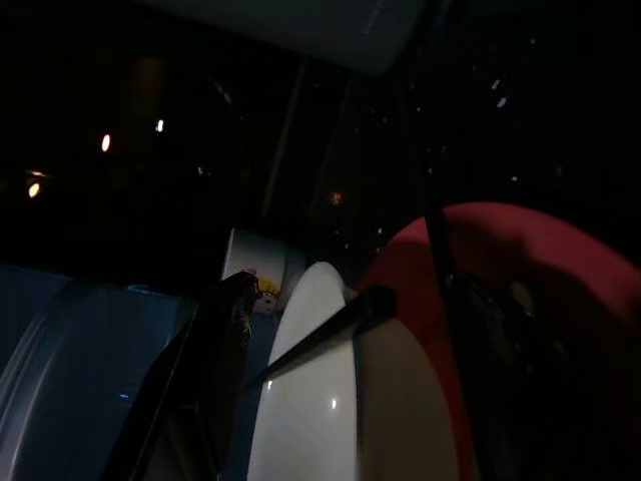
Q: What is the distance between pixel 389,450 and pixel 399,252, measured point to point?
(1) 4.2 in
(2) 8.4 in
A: 1
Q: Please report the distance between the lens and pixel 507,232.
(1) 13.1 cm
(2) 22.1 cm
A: 1
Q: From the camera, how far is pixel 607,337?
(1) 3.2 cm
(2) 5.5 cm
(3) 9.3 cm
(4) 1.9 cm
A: 3
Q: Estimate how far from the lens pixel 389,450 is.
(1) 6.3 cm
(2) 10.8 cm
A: 2
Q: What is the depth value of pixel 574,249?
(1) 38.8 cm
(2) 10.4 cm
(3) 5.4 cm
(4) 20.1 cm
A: 2
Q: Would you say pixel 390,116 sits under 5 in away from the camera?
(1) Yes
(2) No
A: 2
